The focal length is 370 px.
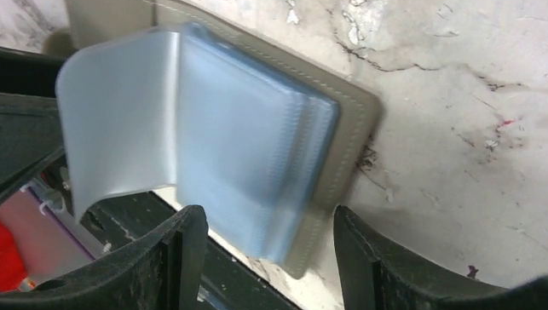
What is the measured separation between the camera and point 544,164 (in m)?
0.100

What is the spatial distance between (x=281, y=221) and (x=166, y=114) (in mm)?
70

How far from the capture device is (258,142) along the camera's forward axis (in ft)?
0.471

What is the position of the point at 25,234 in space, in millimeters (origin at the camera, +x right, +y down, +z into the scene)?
(-366, 118, 545)

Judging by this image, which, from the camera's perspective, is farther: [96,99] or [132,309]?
[96,99]

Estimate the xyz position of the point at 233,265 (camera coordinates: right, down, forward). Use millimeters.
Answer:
(-25, 69, 231)

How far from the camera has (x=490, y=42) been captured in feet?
0.312

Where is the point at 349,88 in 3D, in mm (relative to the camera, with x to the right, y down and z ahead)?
(26, -22, 126)

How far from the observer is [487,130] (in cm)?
10.5

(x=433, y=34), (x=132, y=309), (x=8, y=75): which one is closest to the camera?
(x=132, y=309)

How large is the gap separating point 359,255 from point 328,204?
58 millimetres

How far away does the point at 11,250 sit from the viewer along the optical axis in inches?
24.71

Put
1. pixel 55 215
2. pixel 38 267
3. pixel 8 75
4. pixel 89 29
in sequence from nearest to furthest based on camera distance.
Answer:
pixel 8 75
pixel 89 29
pixel 55 215
pixel 38 267

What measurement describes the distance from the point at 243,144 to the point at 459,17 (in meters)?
0.086

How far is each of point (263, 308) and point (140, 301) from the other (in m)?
0.169

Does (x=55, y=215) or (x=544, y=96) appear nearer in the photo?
(x=544, y=96)

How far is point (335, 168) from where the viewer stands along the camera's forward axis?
142 millimetres

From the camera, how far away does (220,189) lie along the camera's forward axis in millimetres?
167

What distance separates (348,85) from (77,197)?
124 mm

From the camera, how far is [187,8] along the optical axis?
0.152 metres

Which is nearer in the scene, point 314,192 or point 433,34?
point 433,34

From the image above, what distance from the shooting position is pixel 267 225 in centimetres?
16.4

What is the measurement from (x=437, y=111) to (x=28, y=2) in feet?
0.805
